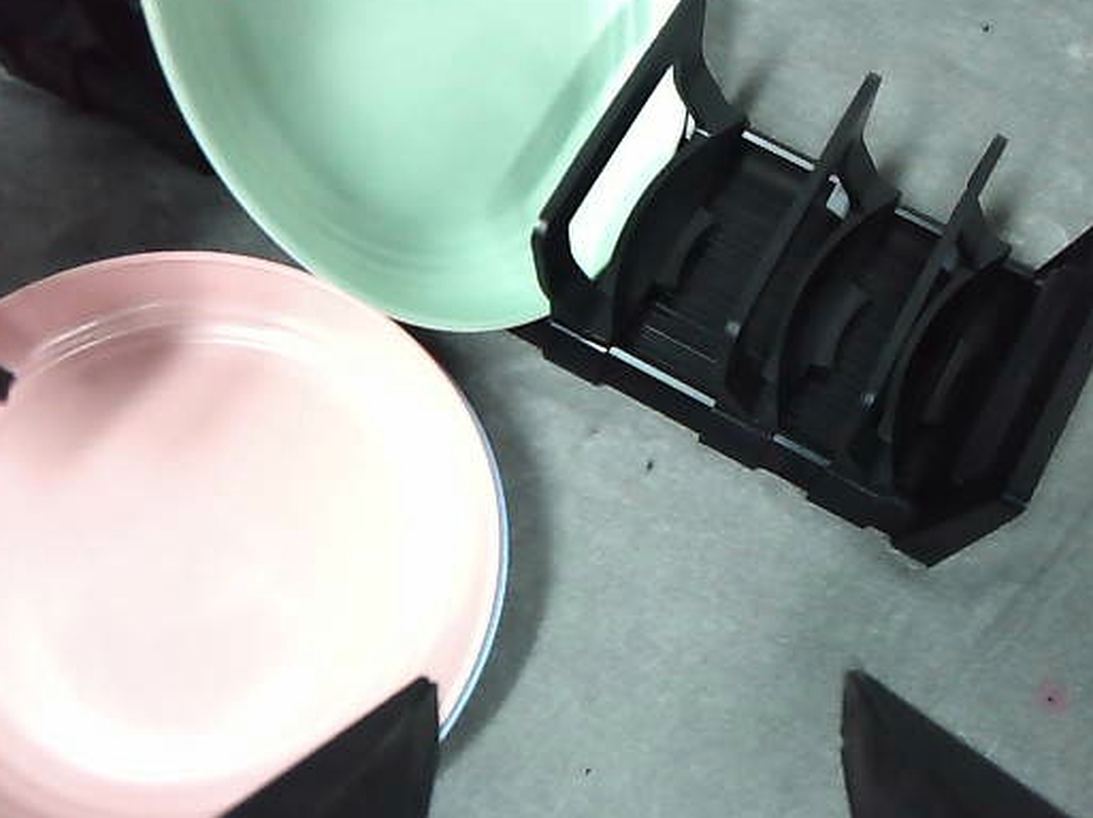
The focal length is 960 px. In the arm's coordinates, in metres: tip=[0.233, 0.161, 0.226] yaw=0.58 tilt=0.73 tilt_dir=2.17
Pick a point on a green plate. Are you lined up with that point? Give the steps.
Green plate: at (401, 131)
Where the gripper would land if it went straight down: (643, 784)
Gap right in the image ≈ -0.078 m
Gap up in the image ≈ 0.195 m
Image right, in the arm's axes = (cos(yaw), sin(yaw)) = (cos(0.58), sin(0.58)) = (0.836, 0.548)
Image up, in the arm's axes = (-sin(yaw), cos(yaw)) = (-0.548, 0.836)
Move = gap right * image right + gap up * image up = -0.078 * (0.836, 0.548) + 0.195 * (-0.548, 0.836) = (-0.172, 0.120) m
New position = tip + move = (0.233, 0.161) + (-0.172, 0.120) = (0.061, 0.281) m
Length of the move = sqrt((-0.172)^2 + 0.120^2) = 0.210 m
Lined up (within 0.02 m)? 0.210 >= 0.02, so no
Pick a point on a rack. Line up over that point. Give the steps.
Rack: at (855, 352)
Where the gripper would land if it went straight down: (643, 784)
Gap right in the image ≈ 0.076 m
Gap up in the image ≈ 0.149 m
Image right, in the arm's axes = (cos(yaw), sin(yaw)) = (cos(0.58), sin(0.58)) = (0.836, 0.548)
Image up, in the arm's axes = (-sin(yaw), cos(yaw)) = (-0.548, 0.836)
Move = gap right * image right + gap up * image up = 0.076 * (0.836, 0.548) + 0.149 * (-0.548, 0.836) = (-0.018, 0.166) m
New position = tip + move = (0.233, 0.161) + (-0.018, 0.166) = (0.215, 0.327) m
Length of the move = sqrt((-0.018)^2 + 0.166^2) = 0.167 m
Already lined up (within 0.02 m)? 0.167 >= 0.02, so no
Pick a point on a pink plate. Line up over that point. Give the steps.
Pink plate: at (197, 584)
Where the gripper would land if it went straight down: (643, 784)
Gap right in the image ≈ -0.149 m
Gap up in the image ≈ 0.062 m
Image right, in the arm's axes = (cos(yaw), sin(yaw)) = (cos(0.58), sin(0.58)) = (0.836, 0.548)
Image up, in the arm's axes = (-sin(yaw), cos(yaw)) = (-0.548, 0.836)
Move = gap right * image right + gap up * image up = -0.149 * (0.836, 0.548) + 0.062 * (-0.548, 0.836) = (-0.159, -0.030) m
New position = tip + move = (0.233, 0.161) + (-0.159, -0.030) = (0.074, 0.131) m
Length of the move = sqrt((-0.159)^2 + (-0.030)^2) = 0.162 m
Already lined up (within 0.02 m)? 0.162 >= 0.02, so no
